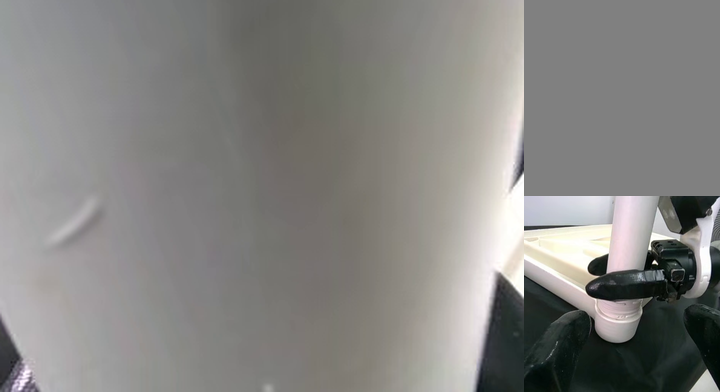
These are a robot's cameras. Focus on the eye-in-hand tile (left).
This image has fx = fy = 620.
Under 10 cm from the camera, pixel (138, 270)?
Yep.
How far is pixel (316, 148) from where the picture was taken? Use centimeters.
5.0
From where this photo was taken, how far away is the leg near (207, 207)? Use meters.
0.050
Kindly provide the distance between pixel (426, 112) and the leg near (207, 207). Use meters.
0.019
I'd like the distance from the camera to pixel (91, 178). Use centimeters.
4.9
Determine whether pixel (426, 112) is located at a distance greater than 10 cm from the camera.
Nope.
